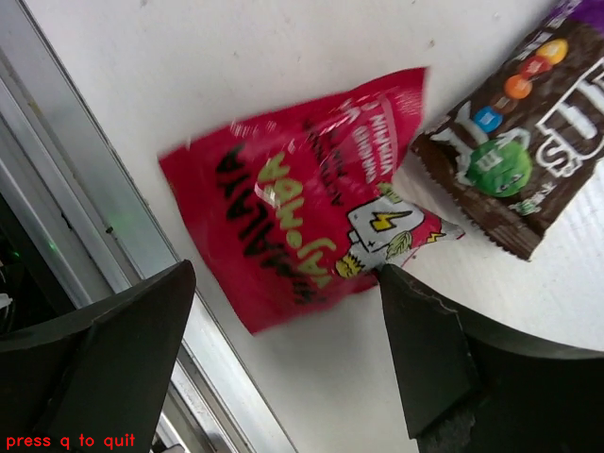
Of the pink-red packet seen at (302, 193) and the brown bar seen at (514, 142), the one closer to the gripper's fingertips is the pink-red packet.
